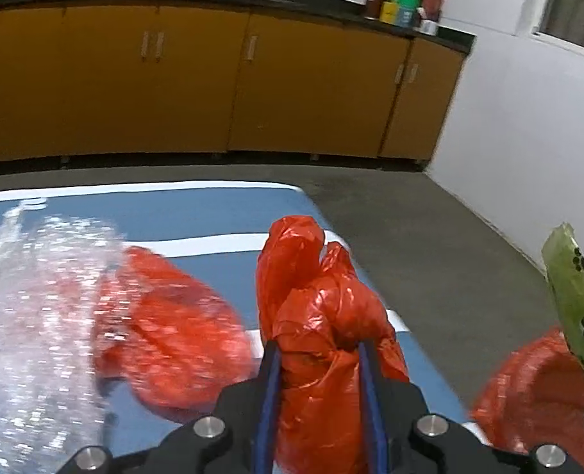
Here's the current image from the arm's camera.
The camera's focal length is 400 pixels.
So is the spot at <224, 139> further from the camera than 3 ft, would you say? Answer yes or no.
yes

Estimate how far the spot at <179, 83> lies from the spot at <575, 302> in the physical scene. Reply in plain English.
I'd say 5.3 ft.

How far off is the spot at <575, 302> from whoever took this picture? Reply in plain English.
It's about 0.6 ft away.

Which has the larger depth value, the spot at <179, 83> or the spot at <161, 454>? Reply in plain English.
The spot at <179, 83> is deeper.

